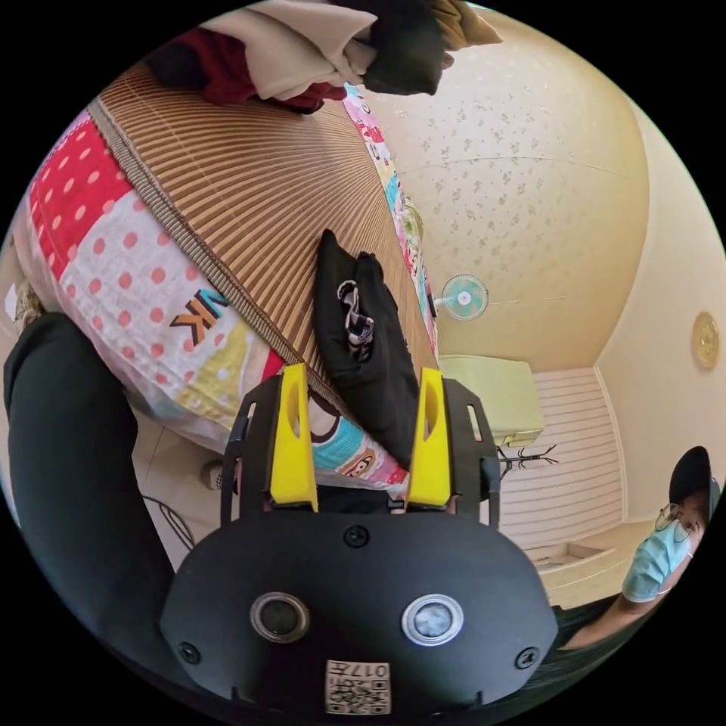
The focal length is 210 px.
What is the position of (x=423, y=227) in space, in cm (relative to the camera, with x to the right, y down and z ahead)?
(43.7, -110.3, 142.6)

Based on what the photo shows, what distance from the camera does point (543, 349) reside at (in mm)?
2090

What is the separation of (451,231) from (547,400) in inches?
92.71

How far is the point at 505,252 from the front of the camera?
1.415 m

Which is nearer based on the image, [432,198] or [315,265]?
[315,265]

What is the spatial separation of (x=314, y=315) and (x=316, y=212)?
0.529 ft

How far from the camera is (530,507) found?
64.81 inches

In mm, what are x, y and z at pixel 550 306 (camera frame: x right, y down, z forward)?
(1879, -633, 1654)

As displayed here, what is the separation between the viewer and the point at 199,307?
0.123 metres

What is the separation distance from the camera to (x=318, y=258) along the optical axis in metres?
0.240

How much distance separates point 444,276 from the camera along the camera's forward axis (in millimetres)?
1748

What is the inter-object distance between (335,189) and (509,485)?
282.0 centimetres

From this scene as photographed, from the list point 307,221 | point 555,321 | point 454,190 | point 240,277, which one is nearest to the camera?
point 240,277

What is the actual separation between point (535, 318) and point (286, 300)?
249.9cm

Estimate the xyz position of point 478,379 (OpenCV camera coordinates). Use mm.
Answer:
(1274, 124, 2274)

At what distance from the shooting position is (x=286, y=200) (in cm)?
18.6

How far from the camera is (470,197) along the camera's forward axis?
3.744 ft

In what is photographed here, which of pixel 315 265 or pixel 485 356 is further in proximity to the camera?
pixel 485 356

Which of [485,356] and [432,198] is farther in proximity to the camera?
[485,356]

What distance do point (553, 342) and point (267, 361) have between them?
293.9cm

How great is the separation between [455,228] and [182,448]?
2096 millimetres

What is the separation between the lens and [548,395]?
2.181 m

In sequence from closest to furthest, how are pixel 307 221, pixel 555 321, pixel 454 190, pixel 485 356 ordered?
pixel 307 221 < pixel 454 190 < pixel 555 321 < pixel 485 356
